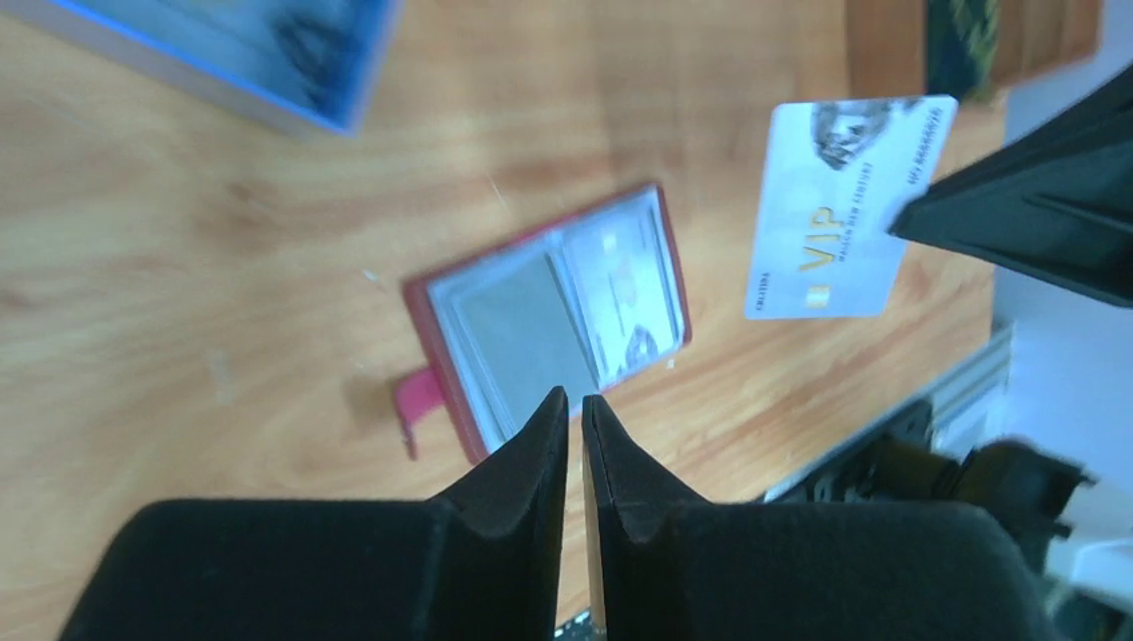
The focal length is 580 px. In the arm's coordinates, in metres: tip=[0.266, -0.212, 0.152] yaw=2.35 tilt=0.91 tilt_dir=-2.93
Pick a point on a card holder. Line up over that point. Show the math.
Card holder: pixel (556, 310)
Going straight down, the gripper lands at: (400, 326)
Gap right in the picture ≈ 0.077 m
Gap up in the picture ≈ 0.005 m
Picture right, in the arm's axes = (cos(yaw), sin(yaw)) = (cos(2.35), sin(2.35)) = (-0.703, 0.711)
Picture up, in the arm's axes = (-sin(yaw), cos(yaw)) = (-0.711, -0.703)
Move = gap right × picture right + gap up × picture up = 0.077 × (-0.703, 0.711) + 0.005 × (-0.711, -0.703) = (-0.058, 0.051) m
Goal = tip + move = (0.266, -0.212) + (-0.058, 0.051) = (0.208, -0.161) m
Distance to move = √((-0.058)² + 0.051²) = 0.077 m
Lined up to begin with (within 0.02 m)? 0.077 ≥ 0.02, so no
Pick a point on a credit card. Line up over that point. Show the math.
Credit card: pixel (855, 150)
Going straight down, the gripper lands at: (400, 326)
Gap right in the picture ≈ 0.101 m
Gap up in the picture ≈ 0.071 m
Picture right, in the arm's axes = (cos(yaw), sin(yaw)) = (cos(2.35), sin(2.35)) = (-0.703, 0.711)
Picture up, in the arm's axes = (-sin(yaw), cos(yaw)) = (-0.711, -0.703)
Move = gap right × picture right + gap up × picture up = 0.101 × (-0.703, 0.711) + 0.071 × (-0.711, -0.703) = (-0.121, 0.022) m
Goal = tip + move = (0.266, -0.212) + (-0.121, 0.022) = (0.145, -0.190) m
Distance to move = √((-0.121)² + 0.022²) = 0.123 m
Lined up to begin with (within 0.02 m)? 0.123 ≥ 0.02, so no
